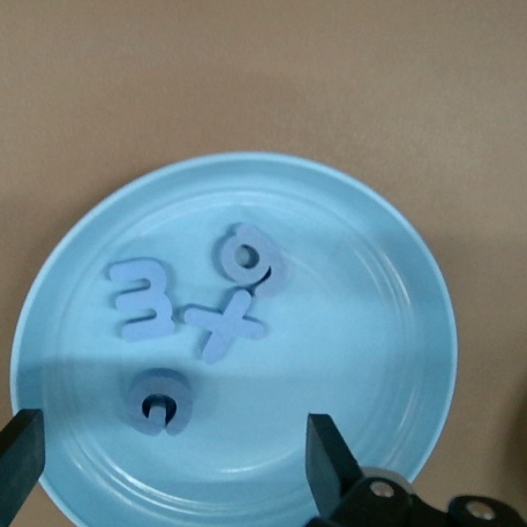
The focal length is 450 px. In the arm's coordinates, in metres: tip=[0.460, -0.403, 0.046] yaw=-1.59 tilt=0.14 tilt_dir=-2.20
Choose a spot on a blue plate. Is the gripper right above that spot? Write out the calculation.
Blue plate: pixel (408, 329)
Spot straight below the gripper: (171, 384)
Offset right in the picture ~ 0.112 m
Offset up in the picture ~ 0.021 m
Picture right, in the arm's axes = (cos(yaw), sin(yaw)) = (cos(-1.59), sin(-1.59)) = (-0.019, -1.000)
Picture up, in the arm's axes = (-sin(yaw), cos(yaw)) = (1.000, -0.019)
Move = offset right * picture right + offset up * picture up = 0.112 * (-0.019, -1.000) + 0.021 * (1.000, -0.019) = (0.019, -0.112) m
Goal = tip + move = (0.460, -0.403) + (0.019, -0.112) = (0.479, -0.515) m
Distance to move = sqrt(0.019**2 + (-0.112)**2) = 0.114 m
Lined up (within 0.02 m)? 0.114 >= 0.02, so no
